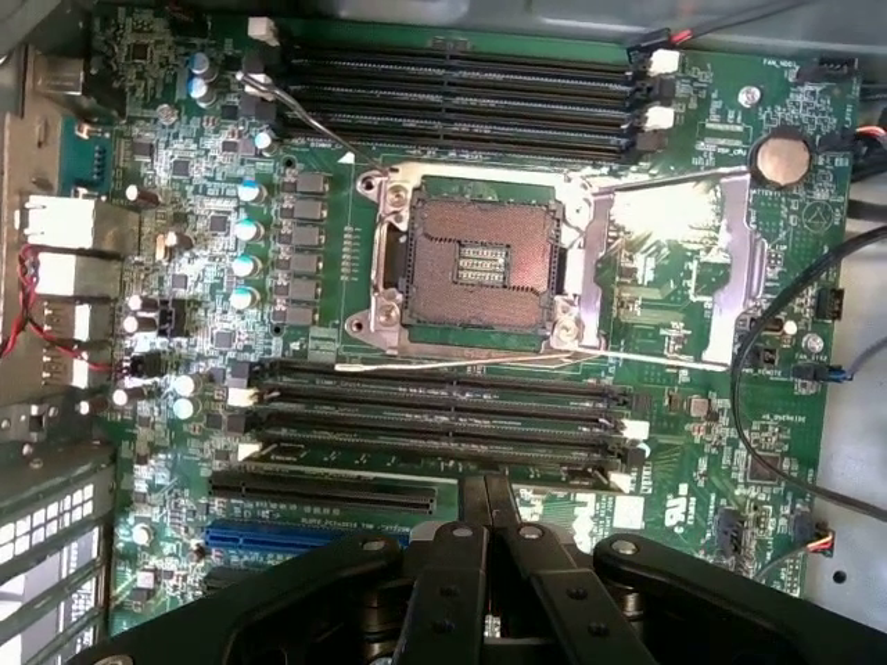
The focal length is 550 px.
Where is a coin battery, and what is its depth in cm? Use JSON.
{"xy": [780, 155], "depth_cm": 20.8}
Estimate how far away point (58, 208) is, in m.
0.188
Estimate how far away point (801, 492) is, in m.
0.218
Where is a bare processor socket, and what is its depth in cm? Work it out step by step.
Position in the image: (471, 263)
Opposite edges: (408, 257), (555, 269)
Size in pixels = sqrt((555 - 408)^2 + (269 - 257)^2) = 147 px
True size ≈ 5.7 cm
Depth = focal length * true size / size in pixels = 550 * 5.7 / 147 = 21.3 cm
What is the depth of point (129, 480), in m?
0.223
